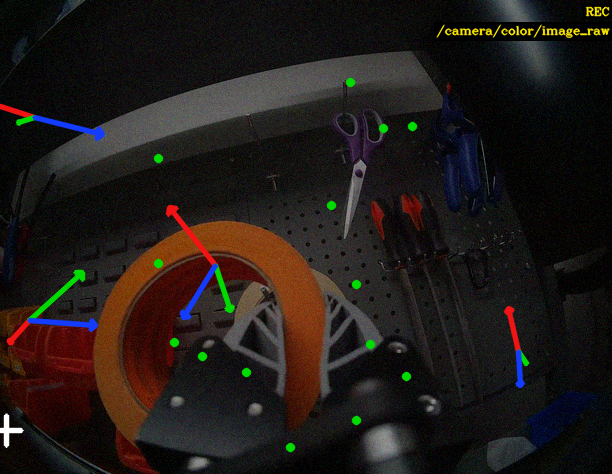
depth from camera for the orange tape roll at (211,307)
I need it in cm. 34.9cm
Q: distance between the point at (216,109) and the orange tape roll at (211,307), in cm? 55.0cm
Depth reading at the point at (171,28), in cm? 33.8cm
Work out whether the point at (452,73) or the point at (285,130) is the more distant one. the point at (285,130)
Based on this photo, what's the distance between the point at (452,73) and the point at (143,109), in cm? 82.8cm
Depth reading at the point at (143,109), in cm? 65.6cm
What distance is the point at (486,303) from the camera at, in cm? 31.3cm
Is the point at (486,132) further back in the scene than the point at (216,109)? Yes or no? no
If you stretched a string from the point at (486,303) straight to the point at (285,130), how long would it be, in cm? 55.4cm
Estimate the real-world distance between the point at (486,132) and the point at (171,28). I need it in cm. 53.0cm
